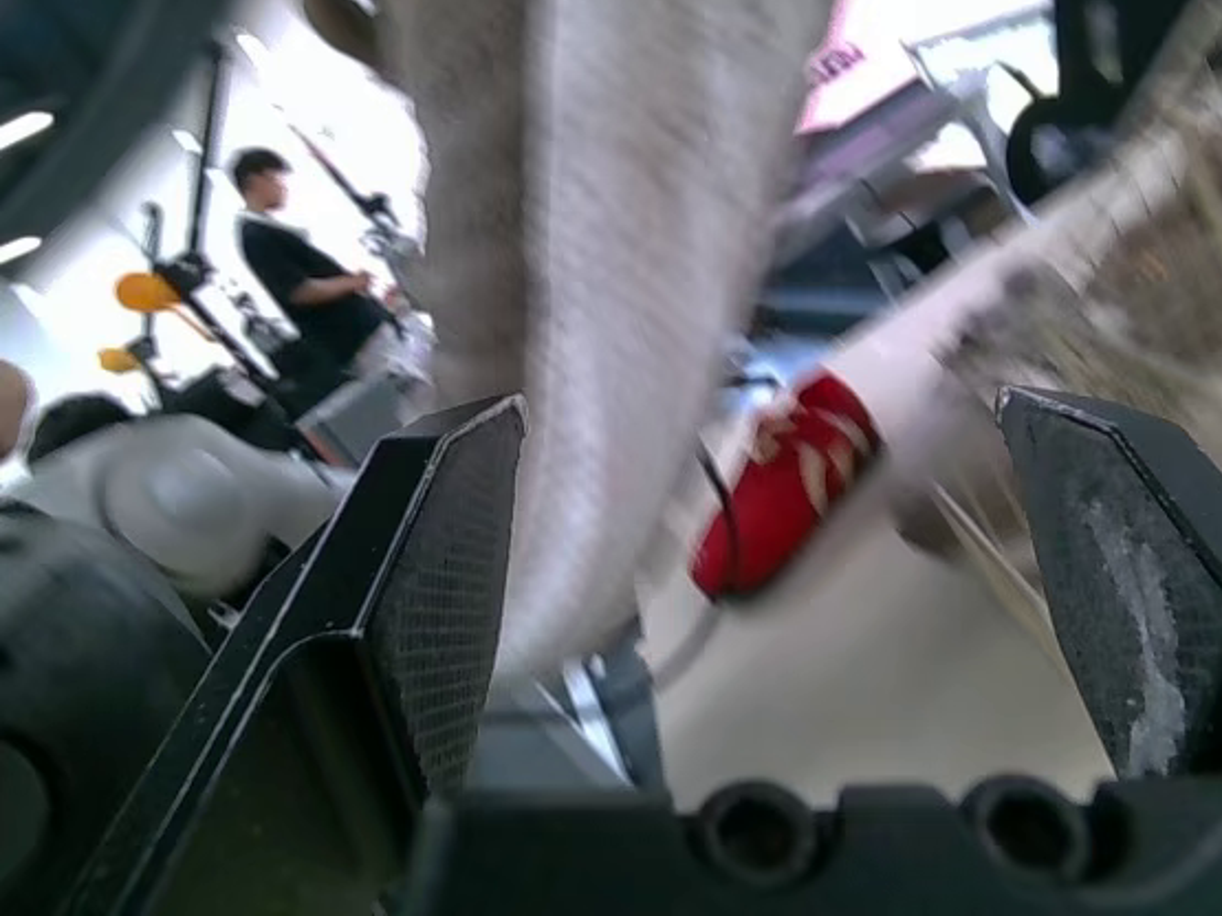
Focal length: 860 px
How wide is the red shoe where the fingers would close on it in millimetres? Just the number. 57
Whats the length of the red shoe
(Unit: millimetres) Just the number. 160
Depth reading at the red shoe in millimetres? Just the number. 531
